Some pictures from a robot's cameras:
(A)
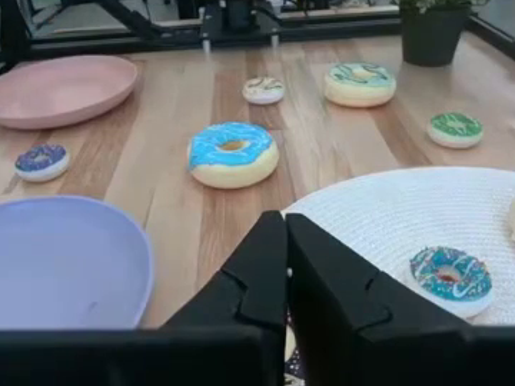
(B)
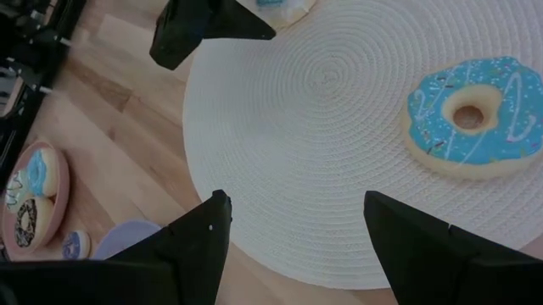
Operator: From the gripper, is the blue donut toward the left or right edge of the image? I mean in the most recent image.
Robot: right
